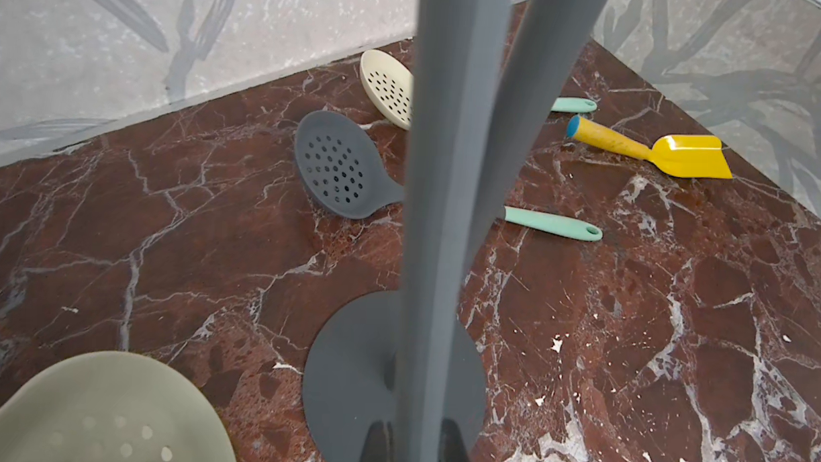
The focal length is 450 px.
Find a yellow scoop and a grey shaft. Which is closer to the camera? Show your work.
Yellow scoop: pixel (686, 155), depth ≈ 54.4 cm
Grey shaft: pixel (556, 29), depth ≈ 12.3 cm
Depths: 12.3 < 54.4
Closer to the camera: grey shaft
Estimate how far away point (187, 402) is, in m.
0.214
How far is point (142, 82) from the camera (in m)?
0.461
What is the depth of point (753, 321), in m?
0.447
